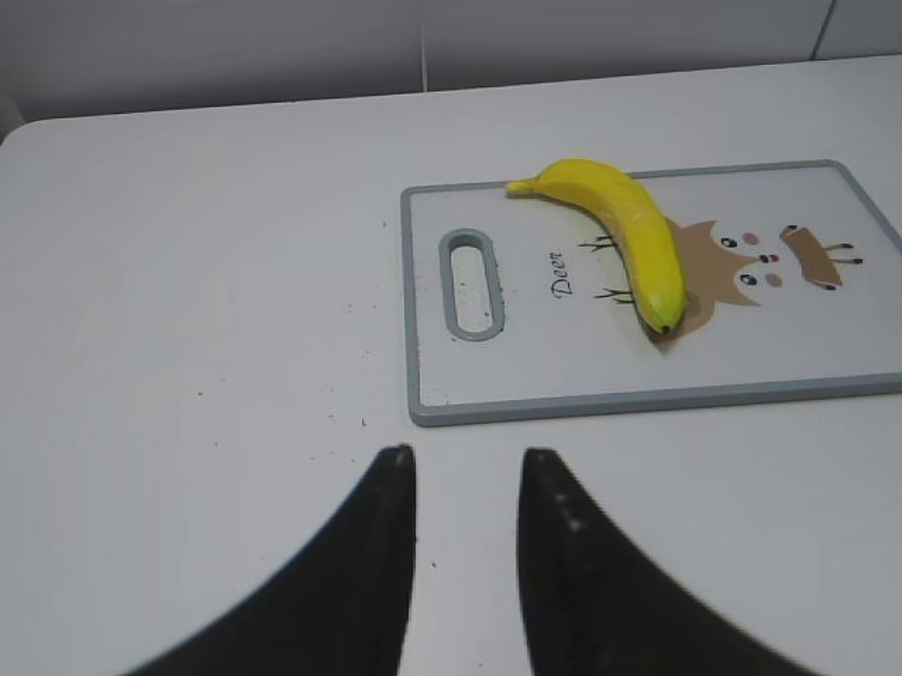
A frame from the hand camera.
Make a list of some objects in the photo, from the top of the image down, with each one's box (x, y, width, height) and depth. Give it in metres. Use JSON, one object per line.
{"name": "yellow banana", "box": [506, 159, 179, 175], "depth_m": 0.467}
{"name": "white cutting board", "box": [402, 162, 500, 263], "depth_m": 0.486}

